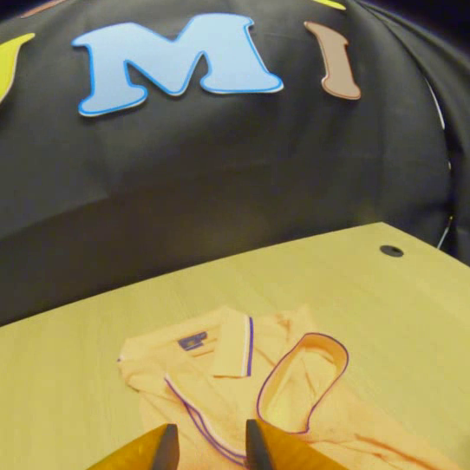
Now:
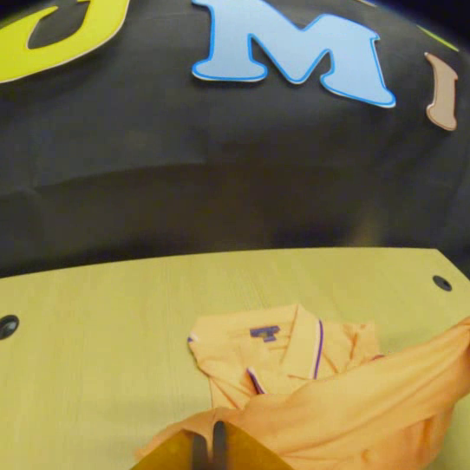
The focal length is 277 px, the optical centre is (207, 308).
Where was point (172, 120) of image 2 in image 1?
[72, 163]
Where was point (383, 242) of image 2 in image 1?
[320, 228]
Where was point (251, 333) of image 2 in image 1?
[179, 344]
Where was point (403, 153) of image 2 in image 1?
[310, 134]
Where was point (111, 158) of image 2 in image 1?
[30, 209]
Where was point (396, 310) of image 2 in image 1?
[342, 290]
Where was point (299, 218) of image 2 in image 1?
[220, 225]
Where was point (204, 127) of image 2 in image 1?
[101, 162]
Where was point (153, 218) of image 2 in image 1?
[79, 257]
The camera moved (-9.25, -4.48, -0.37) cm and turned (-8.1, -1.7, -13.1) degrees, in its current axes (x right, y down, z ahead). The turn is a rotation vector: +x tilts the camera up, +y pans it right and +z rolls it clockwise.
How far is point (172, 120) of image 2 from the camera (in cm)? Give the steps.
Same point in image 1: (72, 163)
Lens distortion: too large to triangulate
Depth ≈ 34.3 cm
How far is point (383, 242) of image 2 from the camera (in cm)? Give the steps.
Same point in image 1: (320, 228)
Lens distortion: too large to triangulate
Depth ≈ 57.1 cm
